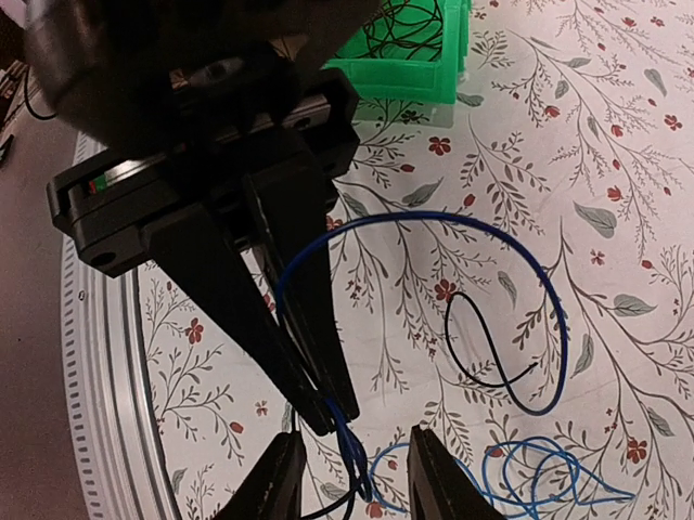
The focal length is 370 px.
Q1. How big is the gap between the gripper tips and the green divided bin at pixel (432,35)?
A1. Estimated at 31.8 cm.

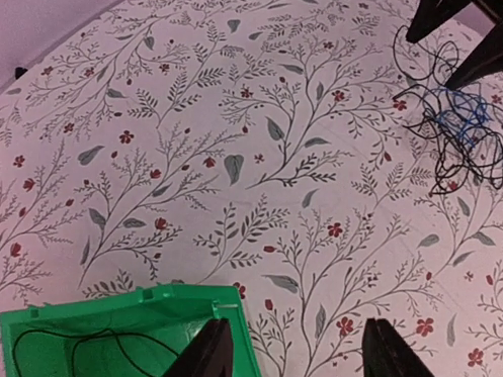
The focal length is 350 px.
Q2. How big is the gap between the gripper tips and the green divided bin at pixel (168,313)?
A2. Estimated at 17.6 cm.

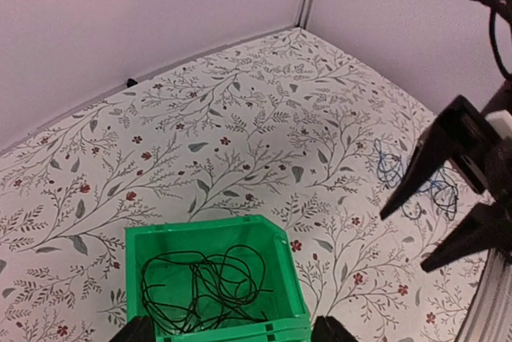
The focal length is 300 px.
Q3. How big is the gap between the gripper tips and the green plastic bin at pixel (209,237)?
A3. Estimated at 21.4 cm.

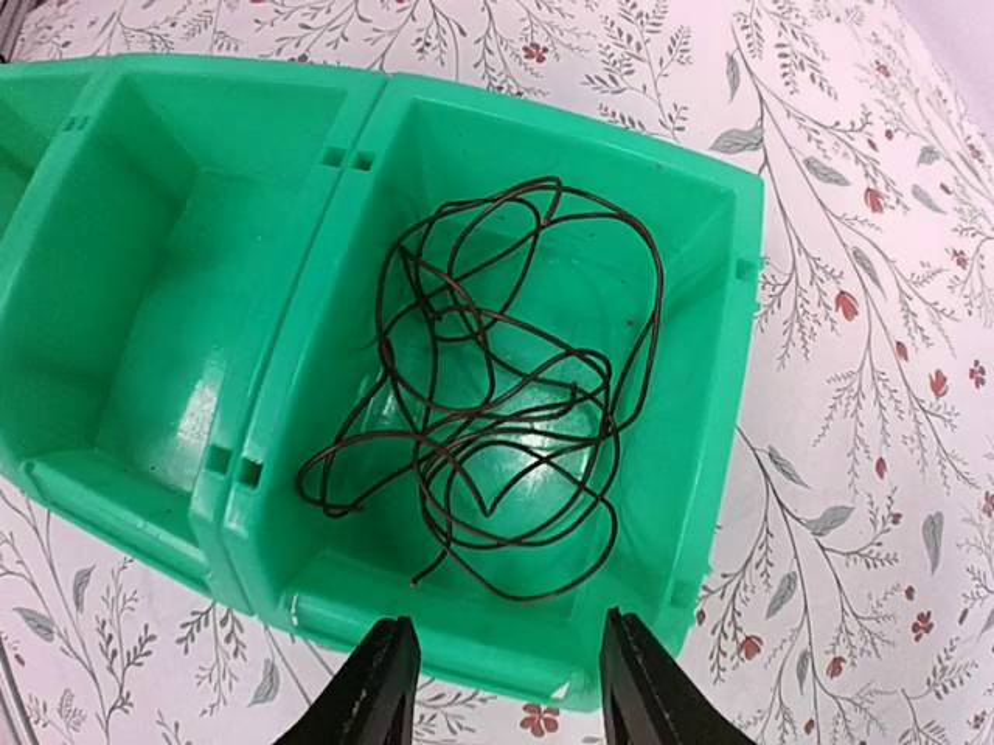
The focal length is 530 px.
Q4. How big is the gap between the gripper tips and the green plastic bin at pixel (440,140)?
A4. Estimated at 14.2 cm.

